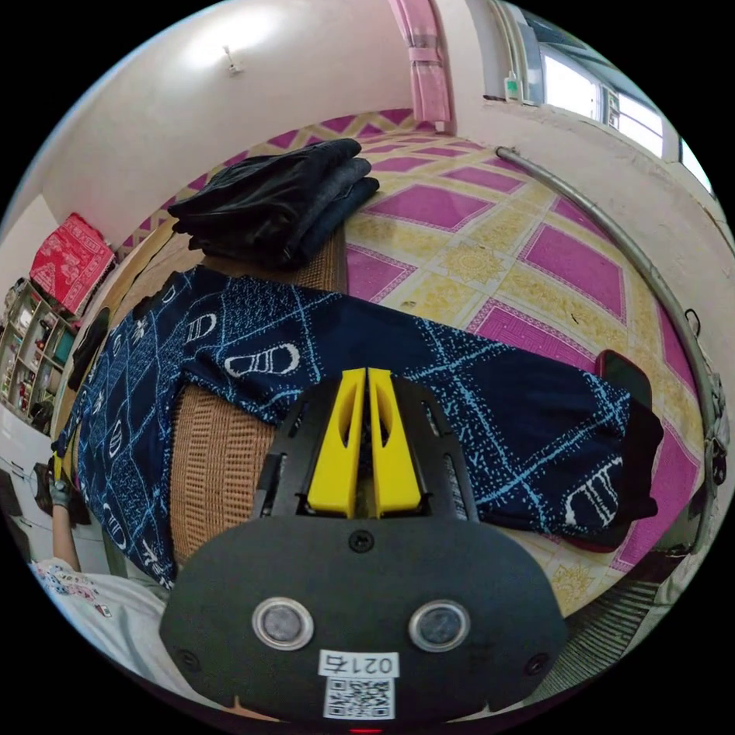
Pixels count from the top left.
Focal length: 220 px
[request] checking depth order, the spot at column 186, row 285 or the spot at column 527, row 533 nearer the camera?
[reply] spot at column 527, row 533
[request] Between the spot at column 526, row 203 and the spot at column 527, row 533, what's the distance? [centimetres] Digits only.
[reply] 53.9
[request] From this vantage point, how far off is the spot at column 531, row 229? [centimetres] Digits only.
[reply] 26.1
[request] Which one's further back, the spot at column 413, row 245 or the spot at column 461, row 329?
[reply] spot at column 413, row 245
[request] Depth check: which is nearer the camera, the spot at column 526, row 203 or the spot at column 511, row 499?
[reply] spot at column 511, row 499
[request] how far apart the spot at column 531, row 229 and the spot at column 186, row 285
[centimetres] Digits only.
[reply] 63.1
